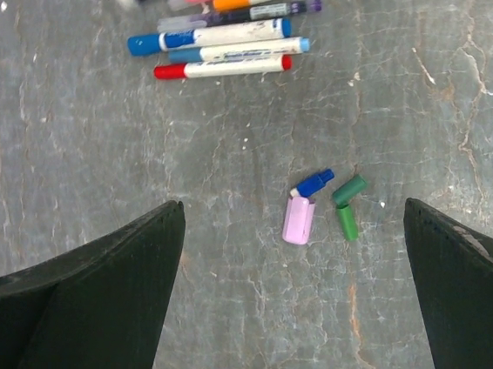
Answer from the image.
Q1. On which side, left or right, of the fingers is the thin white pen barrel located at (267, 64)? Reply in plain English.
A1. To center on the thin white pen barrel located at (267, 64), the arm must translate left.

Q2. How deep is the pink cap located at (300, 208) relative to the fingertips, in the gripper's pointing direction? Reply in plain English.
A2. The forward offset of the pink cap located at (300, 208) from the gripper's fingertips along the approach axis is 0.092m.

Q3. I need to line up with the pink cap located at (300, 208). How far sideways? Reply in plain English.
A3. The side offset from the fingertips to the pink cap located at (300, 208) works out to 0.005m right.

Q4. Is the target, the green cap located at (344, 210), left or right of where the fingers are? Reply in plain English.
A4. Aligning the TCP with the green cap located at (344, 210) requires a shift to the right.

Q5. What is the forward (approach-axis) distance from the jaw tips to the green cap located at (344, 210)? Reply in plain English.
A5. Moving straight along its axis, the tool tip reaches the level of the green cap located at (344, 210) after 0.091m.

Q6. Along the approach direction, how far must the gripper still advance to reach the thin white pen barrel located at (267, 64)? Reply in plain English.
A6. In the pointing direction, the distance still to close between the jaws and the thin white pen barrel located at (267, 64) is 0.179m.

